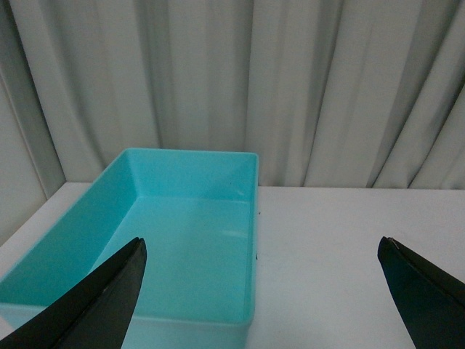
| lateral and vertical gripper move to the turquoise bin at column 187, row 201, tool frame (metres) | 0.089 left and 0.230 down |
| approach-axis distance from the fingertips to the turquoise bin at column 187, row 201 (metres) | 0.358 |
